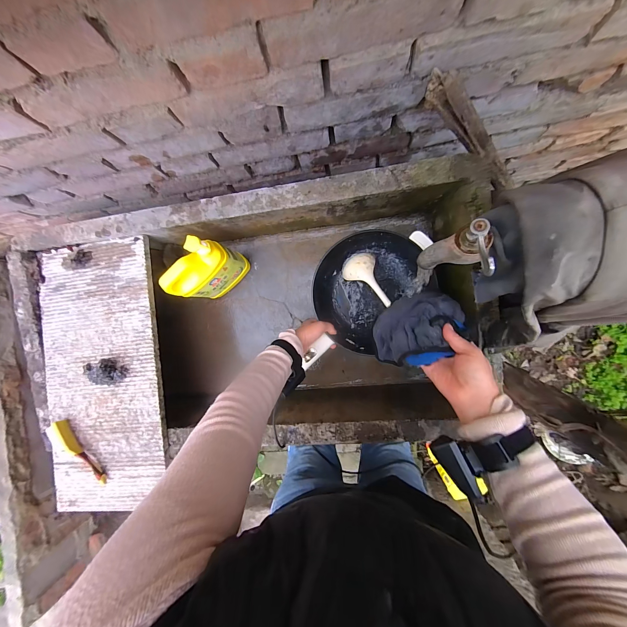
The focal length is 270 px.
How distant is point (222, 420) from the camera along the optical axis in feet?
1.016

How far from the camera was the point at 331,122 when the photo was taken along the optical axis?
48.4cm

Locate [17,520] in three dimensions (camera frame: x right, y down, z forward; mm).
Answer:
(-973, 682, 876)

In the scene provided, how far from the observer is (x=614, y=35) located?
14.60 inches

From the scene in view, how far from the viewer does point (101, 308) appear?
1.962ft

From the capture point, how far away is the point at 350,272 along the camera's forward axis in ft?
2.028

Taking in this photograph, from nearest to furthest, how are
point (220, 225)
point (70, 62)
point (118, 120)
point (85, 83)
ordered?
point (70, 62) → point (85, 83) → point (118, 120) → point (220, 225)

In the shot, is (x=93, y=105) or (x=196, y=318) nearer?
(x=93, y=105)

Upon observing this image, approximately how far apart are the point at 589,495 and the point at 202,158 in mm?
1866

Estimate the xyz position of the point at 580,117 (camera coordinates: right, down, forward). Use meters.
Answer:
(0.570, -0.418, 0.568)

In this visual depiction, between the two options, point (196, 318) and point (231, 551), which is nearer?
point (231, 551)

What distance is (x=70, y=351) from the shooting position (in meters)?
0.605

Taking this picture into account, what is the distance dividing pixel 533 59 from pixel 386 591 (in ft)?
2.218

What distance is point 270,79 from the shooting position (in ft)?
1.274

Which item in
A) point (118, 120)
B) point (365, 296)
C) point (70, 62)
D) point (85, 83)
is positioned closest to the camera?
point (70, 62)

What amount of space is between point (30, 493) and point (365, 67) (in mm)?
1512

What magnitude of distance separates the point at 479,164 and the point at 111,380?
0.835m

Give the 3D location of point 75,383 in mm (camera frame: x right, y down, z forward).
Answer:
(-548, 161, 612)

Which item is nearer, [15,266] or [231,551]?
[231,551]

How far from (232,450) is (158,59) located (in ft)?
1.589

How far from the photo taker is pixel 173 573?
0.153 meters

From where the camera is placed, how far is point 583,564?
0.815 ft

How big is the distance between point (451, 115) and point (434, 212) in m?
0.243
